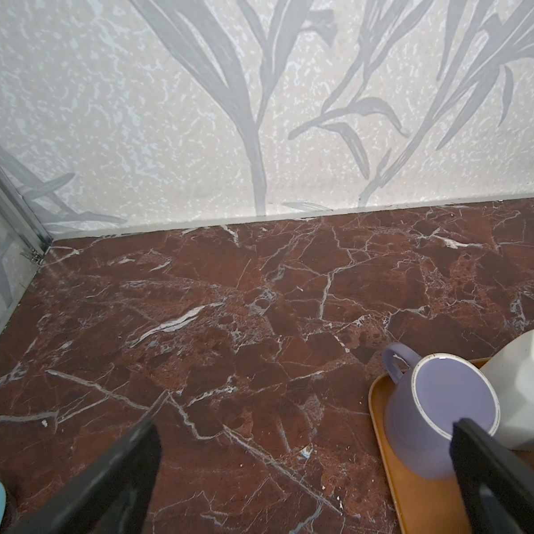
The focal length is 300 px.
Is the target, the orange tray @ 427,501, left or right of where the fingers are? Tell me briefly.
Right for the orange tray @ 427,501.
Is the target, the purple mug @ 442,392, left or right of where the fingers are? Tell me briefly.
Right for the purple mug @ 442,392.
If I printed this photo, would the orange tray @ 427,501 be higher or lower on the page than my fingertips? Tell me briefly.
In the photo, the orange tray @ 427,501 appears lower than the fingertips.
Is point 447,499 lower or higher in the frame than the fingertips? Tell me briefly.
In the frame, point 447,499 appears lower than the fingertips.
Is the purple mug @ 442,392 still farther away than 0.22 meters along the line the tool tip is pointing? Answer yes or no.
no
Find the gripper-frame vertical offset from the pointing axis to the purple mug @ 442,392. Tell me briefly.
The gripper should go 0.123 meters down.
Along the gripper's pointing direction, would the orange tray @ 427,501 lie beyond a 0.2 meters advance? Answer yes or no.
no
